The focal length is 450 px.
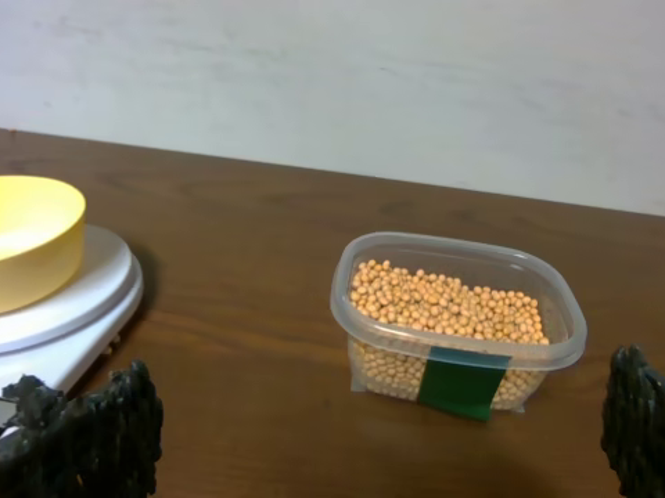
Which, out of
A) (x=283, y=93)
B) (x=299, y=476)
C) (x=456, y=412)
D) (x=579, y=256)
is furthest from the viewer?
(x=283, y=93)

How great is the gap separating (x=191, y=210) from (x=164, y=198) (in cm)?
4.3

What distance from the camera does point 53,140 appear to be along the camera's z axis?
0.647 metres

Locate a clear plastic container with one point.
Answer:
[466, 383]

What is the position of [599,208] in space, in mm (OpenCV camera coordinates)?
(363, -56, 581)

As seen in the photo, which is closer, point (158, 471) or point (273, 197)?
point (158, 471)

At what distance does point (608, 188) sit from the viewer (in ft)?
1.895

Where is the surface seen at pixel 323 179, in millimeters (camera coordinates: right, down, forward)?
(-11, -92, 595)

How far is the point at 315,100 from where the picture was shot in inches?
22.49

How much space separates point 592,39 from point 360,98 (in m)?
0.279

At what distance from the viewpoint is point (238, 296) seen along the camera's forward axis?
38.2 cm

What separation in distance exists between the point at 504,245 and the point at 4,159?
610mm

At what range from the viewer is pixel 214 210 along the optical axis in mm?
505

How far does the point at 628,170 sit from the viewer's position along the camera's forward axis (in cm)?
56.1

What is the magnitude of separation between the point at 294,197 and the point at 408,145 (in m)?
0.167

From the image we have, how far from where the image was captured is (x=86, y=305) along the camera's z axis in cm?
30.8

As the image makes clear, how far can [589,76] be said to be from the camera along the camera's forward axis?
51.2cm

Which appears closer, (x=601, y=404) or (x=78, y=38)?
(x=601, y=404)
